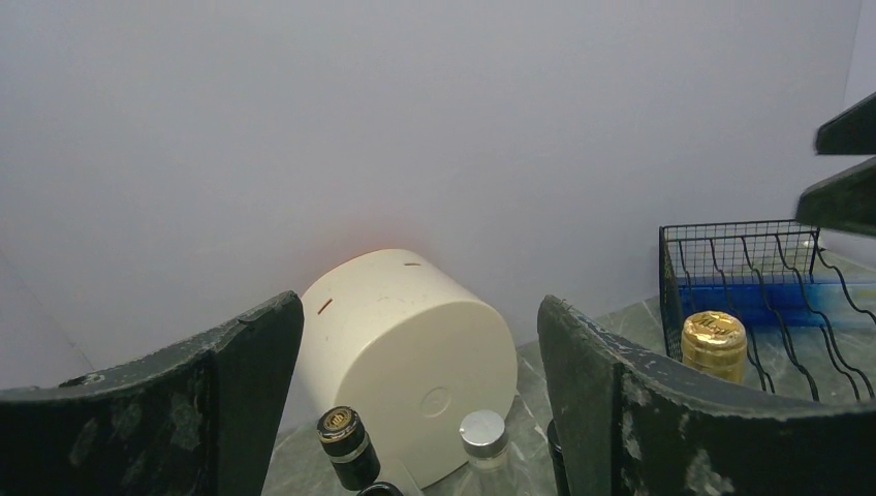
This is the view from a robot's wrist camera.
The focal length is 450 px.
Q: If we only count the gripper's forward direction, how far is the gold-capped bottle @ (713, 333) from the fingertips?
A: about 2.9cm
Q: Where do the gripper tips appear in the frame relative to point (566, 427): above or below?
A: above
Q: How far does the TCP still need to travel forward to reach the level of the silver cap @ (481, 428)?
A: about 2.1cm
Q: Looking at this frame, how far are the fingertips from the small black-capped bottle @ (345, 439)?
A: about 17.6cm
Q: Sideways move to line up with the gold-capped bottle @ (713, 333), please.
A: right 14.5cm
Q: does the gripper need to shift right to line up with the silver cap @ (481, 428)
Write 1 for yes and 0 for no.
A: 1
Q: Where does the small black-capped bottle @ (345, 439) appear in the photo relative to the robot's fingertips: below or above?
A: below
